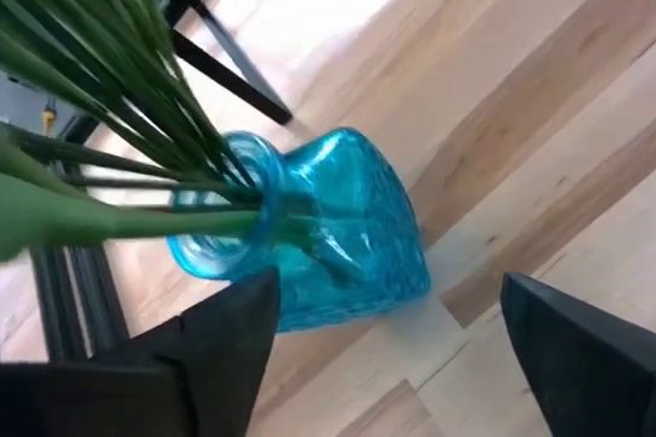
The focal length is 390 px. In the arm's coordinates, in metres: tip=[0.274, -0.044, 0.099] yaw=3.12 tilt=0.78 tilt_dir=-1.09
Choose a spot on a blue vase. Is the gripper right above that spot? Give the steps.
Blue vase: at (360, 273)
Going straight down, the gripper lands at: (468, 316)
Offset right in the image ≈ -0.024 m
Offset up in the image ≈ 0.010 m
Image right, in the arm's axes = (cos(yaw), sin(yaw)) = (cos(3.12), sin(3.12)) = (-1.000, 0.022)
Image up, in the arm's axes = (-sin(yaw), cos(yaw)) = (-0.022, -1.000)
Move = offset right × image right + offset up × image up = -0.024 × (-1.000, 0.022) + 0.010 × (-0.022, -1.000) = (0.024, -0.011) m
Goal = tip + move = (0.274, -0.044) + (0.024, -0.011) = (0.298, -0.055) m
Distance to move = √(0.024² + (-0.011)²) = 0.026 m
Lined up (within 0.02 m)? 0.026 ≥ 0.02, so no
